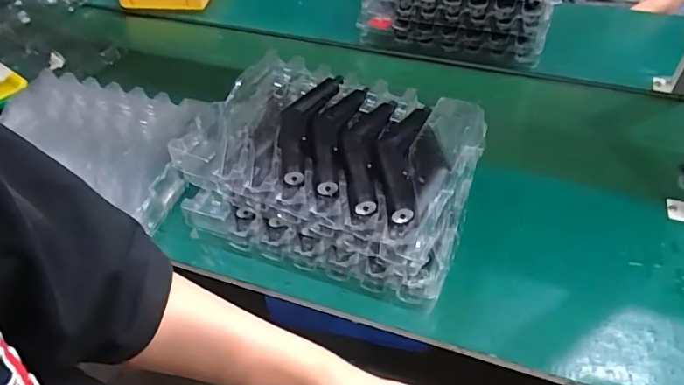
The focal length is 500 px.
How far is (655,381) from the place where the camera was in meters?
0.598

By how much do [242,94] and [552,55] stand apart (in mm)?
1118

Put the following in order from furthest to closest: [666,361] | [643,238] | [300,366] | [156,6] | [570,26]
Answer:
[570,26], [156,6], [643,238], [666,361], [300,366]

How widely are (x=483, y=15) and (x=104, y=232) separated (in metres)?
0.895

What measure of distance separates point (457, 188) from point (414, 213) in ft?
0.318

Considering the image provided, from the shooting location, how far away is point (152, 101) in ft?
2.964

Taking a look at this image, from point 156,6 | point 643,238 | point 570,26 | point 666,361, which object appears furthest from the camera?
point 570,26

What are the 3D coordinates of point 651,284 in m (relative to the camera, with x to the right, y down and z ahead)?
(0.428, 0.128, 0.690)

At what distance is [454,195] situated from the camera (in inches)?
27.62

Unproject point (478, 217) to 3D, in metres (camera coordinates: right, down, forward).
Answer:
(0.216, 0.039, 0.789)

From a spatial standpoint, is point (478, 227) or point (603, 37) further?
point (603, 37)

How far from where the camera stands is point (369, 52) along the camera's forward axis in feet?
3.627

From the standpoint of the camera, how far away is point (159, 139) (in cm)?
91.9

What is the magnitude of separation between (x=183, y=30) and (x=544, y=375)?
1.067 meters

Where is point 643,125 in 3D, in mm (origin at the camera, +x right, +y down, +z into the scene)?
(562, -125, 930)

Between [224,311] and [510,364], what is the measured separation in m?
0.412

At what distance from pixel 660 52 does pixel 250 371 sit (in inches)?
58.32

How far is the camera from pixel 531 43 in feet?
3.316

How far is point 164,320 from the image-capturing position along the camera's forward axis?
1.183ft

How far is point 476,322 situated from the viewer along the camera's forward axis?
0.675 metres

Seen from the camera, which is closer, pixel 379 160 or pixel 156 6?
pixel 379 160

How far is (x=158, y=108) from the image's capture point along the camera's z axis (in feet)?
2.961
